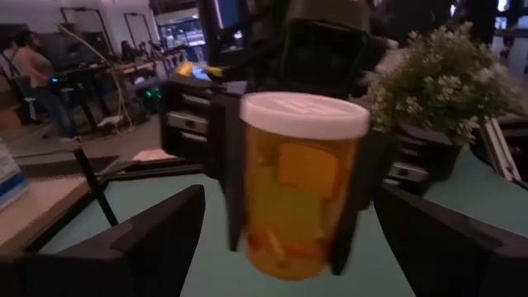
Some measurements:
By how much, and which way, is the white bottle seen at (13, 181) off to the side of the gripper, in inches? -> It comes to 9.8 in to the left.
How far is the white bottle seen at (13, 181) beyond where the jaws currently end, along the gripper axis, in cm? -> Roughly 12.6 cm ahead of the tips.
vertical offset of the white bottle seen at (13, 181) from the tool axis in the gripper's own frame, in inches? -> You'd move 2.2 in down.
